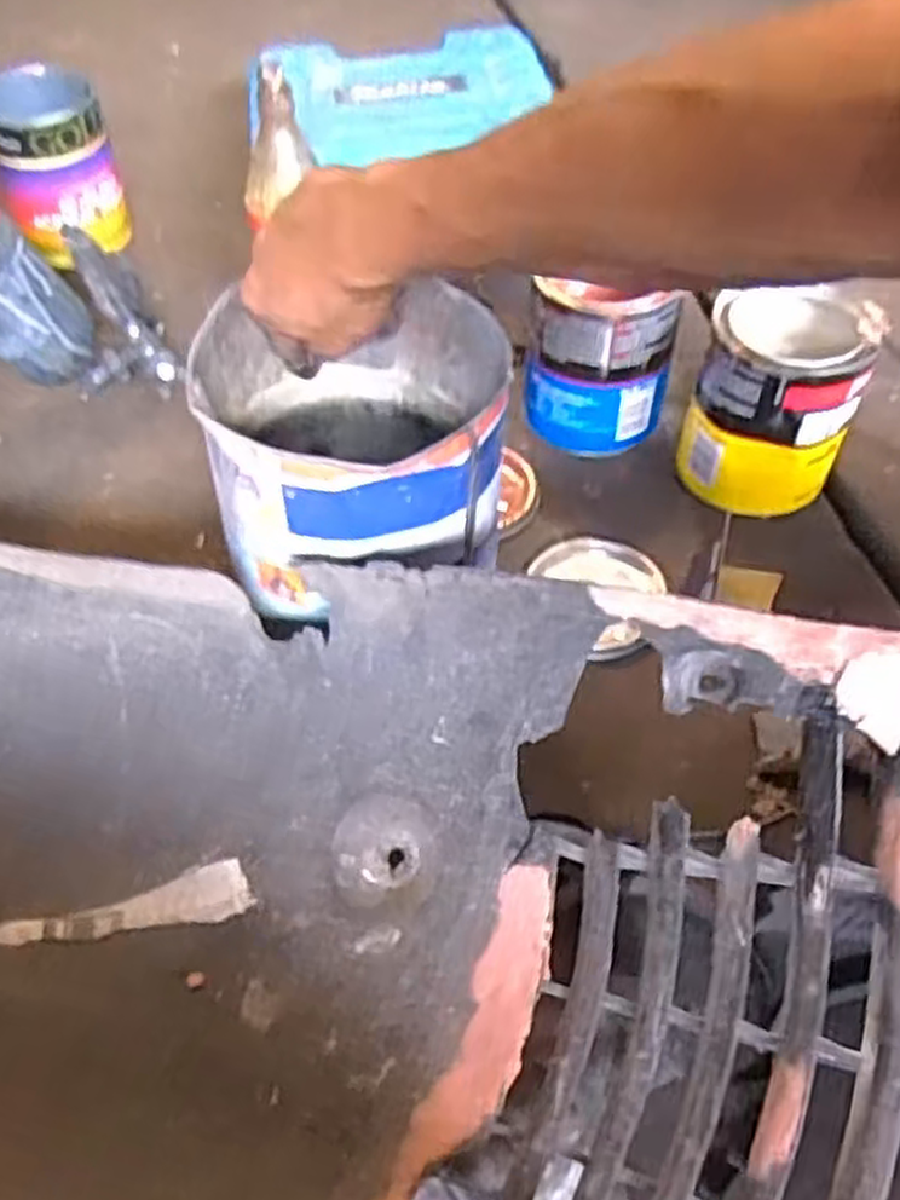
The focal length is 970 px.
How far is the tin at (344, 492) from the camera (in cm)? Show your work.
Opposite edges: (466, 293), (261, 618)
Real size ~ 20.5 cm
Size in pixels = sqrt((466 - 261)**2 + (618 - 293)**2) = 384 px
Distance from the camera = focal length * real size / size in pixels = 970 * 20.5 / 384 = 51.8 cm
